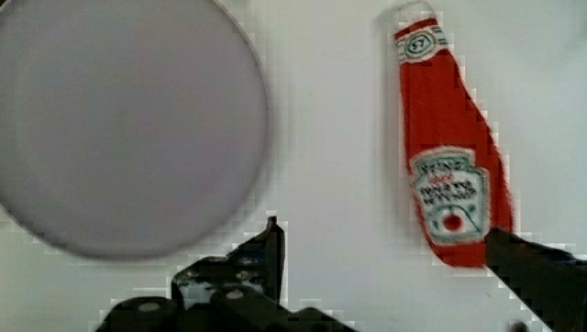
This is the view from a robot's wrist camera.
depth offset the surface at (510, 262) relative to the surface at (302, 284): -153 millimeters.
